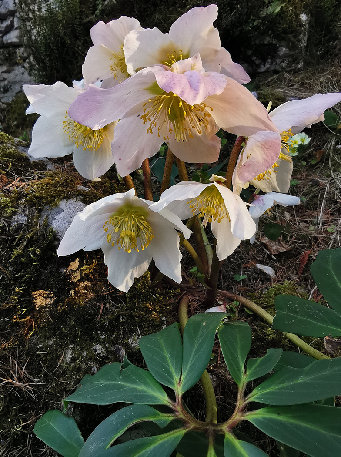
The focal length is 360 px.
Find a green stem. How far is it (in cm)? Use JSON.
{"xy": [270, 321], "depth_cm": 20.1}
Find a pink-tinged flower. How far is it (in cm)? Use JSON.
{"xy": [172, 112], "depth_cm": 16.2}
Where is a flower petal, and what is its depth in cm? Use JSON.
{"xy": [111, 101], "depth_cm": 14.0}
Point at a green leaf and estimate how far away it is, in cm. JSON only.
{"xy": [120, 387], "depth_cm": 14.7}
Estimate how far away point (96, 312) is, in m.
0.202
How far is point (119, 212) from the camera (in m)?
0.177
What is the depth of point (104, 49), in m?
0.181
